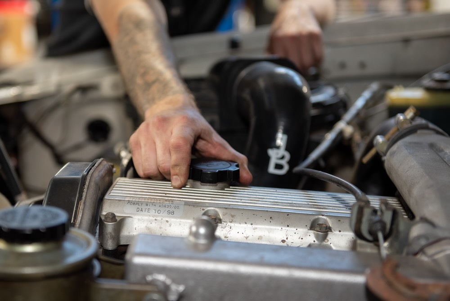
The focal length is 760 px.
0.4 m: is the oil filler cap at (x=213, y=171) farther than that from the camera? yes
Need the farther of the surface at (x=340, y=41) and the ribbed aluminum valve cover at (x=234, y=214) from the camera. My answer is the surface at (x=340, y=41).
